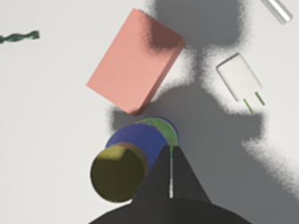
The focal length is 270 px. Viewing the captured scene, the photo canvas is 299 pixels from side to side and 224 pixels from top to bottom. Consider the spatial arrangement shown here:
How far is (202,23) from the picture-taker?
265 mm

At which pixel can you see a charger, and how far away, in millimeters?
(240, 79), 241 millimeters

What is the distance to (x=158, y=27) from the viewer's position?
0.237 m

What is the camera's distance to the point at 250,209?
0.265 meters

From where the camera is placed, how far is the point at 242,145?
0.264 m

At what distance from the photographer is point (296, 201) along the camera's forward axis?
10.11 inches

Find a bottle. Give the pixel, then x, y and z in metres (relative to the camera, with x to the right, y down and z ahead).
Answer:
[128, 160], at (-0.010, 0.025, 0.148)

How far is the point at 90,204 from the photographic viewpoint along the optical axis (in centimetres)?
29.5

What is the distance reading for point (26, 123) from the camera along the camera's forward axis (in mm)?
305

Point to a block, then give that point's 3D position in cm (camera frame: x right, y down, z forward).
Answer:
(136,62), at (-1.1, -4.4, 24.2)

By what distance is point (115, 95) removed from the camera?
0.247m
